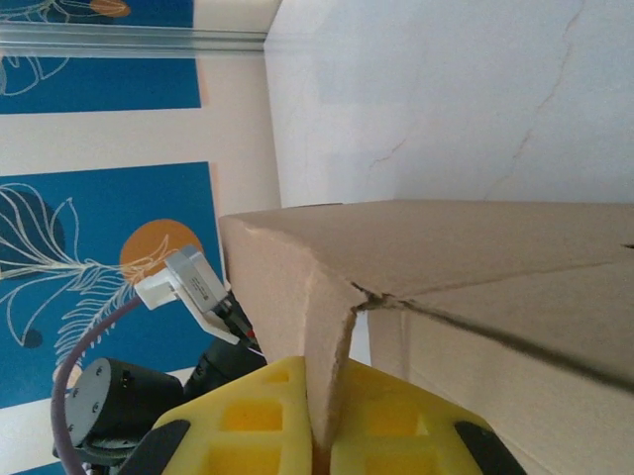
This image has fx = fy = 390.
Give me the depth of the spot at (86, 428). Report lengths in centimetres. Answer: About 24.0 centimetres
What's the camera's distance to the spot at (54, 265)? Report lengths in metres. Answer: About 0.717 metres
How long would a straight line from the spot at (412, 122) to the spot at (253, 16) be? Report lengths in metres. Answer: About 0.542 metres
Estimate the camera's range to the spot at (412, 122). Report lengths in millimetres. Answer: About 311 millimetres
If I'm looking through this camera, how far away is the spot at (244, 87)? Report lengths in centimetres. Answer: About 80.1 centimetres
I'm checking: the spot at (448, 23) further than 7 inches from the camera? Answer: Yep
